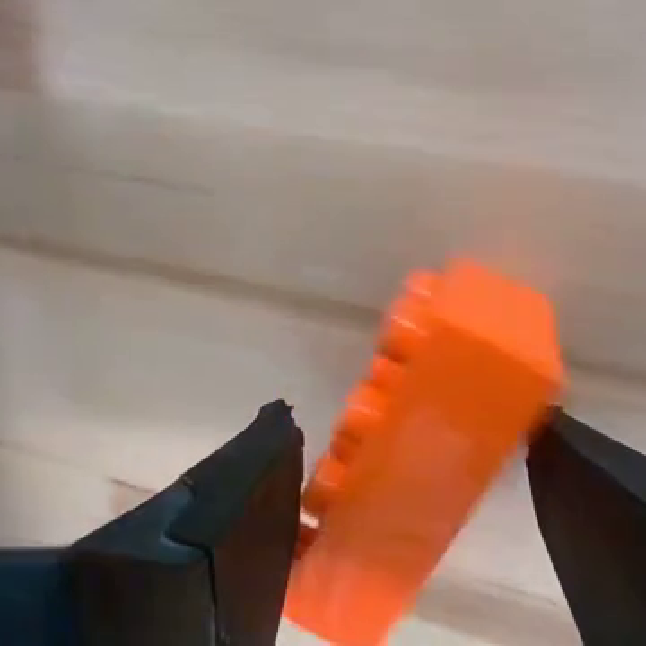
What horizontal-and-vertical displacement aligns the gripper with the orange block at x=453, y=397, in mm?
3 mm to the right, 17 mm up

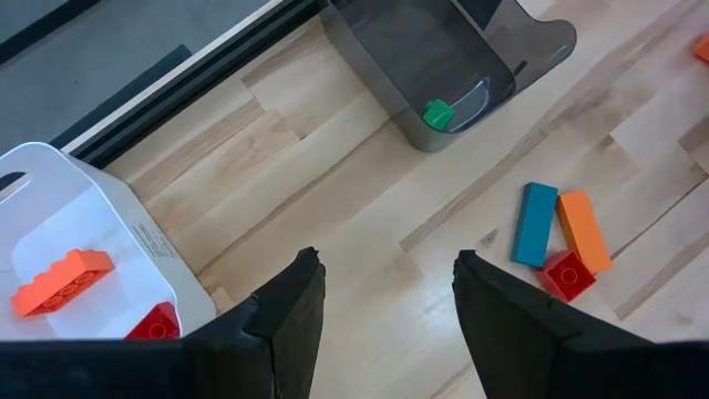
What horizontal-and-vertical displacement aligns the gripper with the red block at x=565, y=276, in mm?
166 mm to the right, 107 mm down

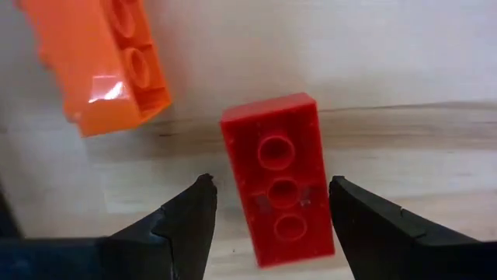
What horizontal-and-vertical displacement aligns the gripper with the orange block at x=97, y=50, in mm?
52 mm to the left, 56 mm up

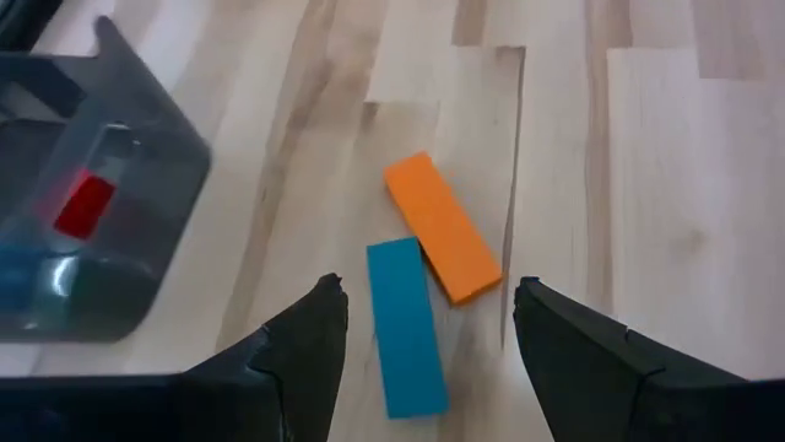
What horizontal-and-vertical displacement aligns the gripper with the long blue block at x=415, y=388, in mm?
3 mm to the left, 58 mm down

